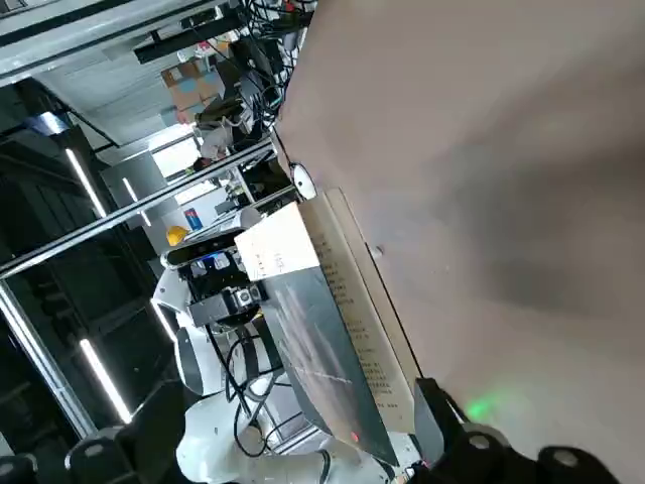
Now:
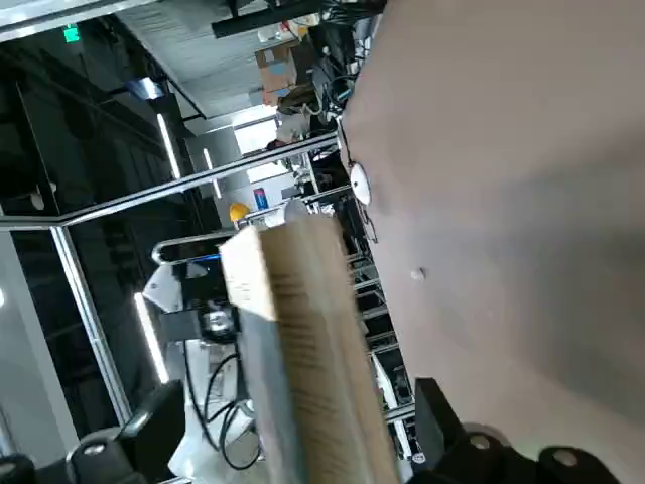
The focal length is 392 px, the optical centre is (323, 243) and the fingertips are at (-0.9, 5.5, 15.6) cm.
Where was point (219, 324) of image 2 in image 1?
[245, 300]
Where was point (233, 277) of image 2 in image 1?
[260, 254]
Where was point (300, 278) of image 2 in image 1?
[325, 238]
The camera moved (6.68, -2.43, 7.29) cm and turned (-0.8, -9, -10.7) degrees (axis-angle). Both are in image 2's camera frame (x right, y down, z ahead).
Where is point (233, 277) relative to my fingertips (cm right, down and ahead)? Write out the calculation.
In image 1: (260, 254)
Lens distortion: small
Corrected for the turn = (260, 254) rotated by (0.8, 9, 10.7) degrees = (321, 242)
Parallax in x = 321 − 233 = 88 px
Pixels from centre = 321 − 323 = -2 px
Depth = (focal length × move right − pixels from centre × move ahead) ÷ parallax = (392 × 6.68 − (-2) × 7.29) ÷ 88 = (2618.56 − (-14.58)) ÷ 88 = 2633.14 ÷ 88 = 29.9 cm
Right of the camera = (x − centre x) × depth ÷ focal length = (233 − 323) × 29.9 ÷ 392 = -6.9 cm
Down from the camera = (y − centre y) × depth ÷ focal length = (277 − 243) × 29.9 ÷ 392 = 2.6 cm
Offset = (right, down, depth) − fingertips = (-6.9, 2.6, 29.9) − (-0.9, 5.5, 15.6) = (-6.0, -2.9, 14.3) cm
Between the fingers? no
